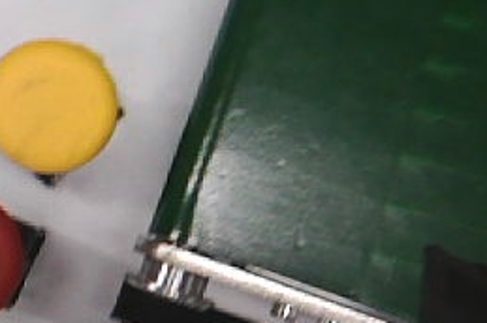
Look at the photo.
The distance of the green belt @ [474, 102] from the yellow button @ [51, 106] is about 12 cm.
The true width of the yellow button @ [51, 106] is 4 cm.
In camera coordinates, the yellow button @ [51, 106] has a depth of 26 cm.
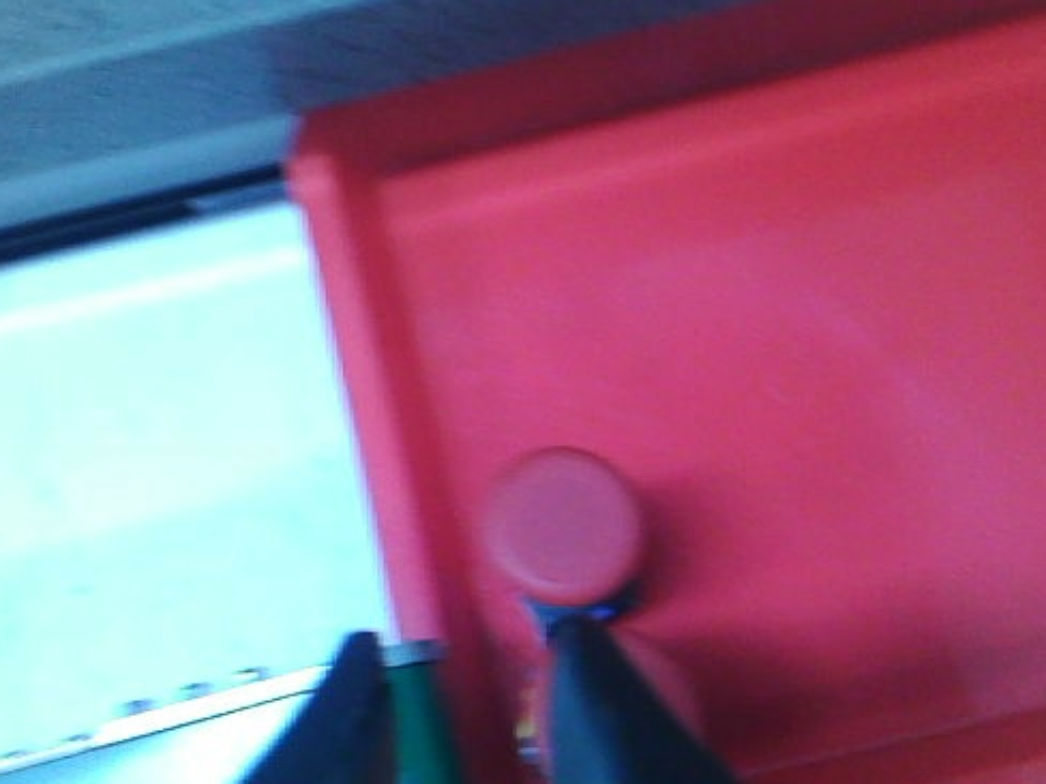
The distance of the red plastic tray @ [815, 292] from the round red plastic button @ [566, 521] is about 14 cm.
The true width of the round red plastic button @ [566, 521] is 4 cm.
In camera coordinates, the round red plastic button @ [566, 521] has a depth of 24 cm.
